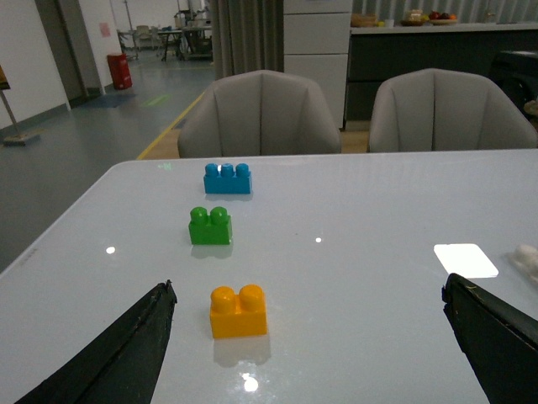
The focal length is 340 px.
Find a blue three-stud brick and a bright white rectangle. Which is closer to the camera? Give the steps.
Blue three-stud brick: pixel (224, 181), depth ~ 69.6 cm
Bright white rectangle: pixel (464, 260), depth ~ 49.4 cm
Depths: 49.4 < 69.6
Answer: bright white rectangle
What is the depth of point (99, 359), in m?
0.069
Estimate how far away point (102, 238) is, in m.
0.585
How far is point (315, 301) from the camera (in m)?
0.436
